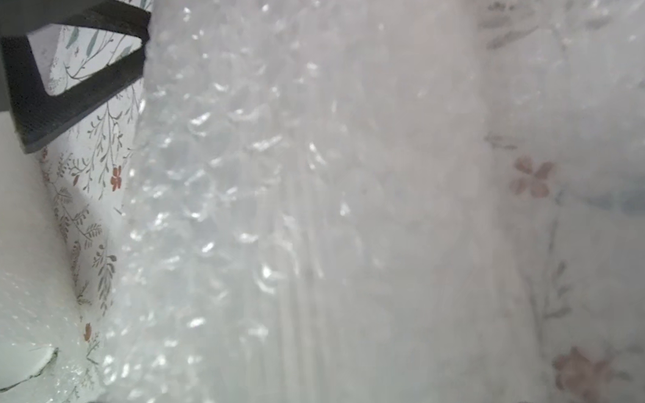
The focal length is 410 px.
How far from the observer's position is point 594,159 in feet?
0.369

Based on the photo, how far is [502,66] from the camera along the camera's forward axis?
5.19 inches

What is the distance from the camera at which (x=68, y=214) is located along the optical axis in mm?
351

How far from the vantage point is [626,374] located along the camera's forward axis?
0.101 meters

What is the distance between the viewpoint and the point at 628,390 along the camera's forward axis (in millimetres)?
101

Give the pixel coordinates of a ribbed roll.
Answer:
(333,252)

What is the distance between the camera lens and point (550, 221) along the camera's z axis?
0.383 ft

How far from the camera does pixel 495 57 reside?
13.4cm

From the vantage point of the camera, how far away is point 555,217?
11.6cm

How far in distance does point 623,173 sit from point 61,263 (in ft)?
1.114

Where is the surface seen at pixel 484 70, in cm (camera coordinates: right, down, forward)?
(5.3, -4.0, 13.5)

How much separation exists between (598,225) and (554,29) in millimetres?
56

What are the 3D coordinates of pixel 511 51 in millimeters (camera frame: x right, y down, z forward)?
(60, -44, 131)
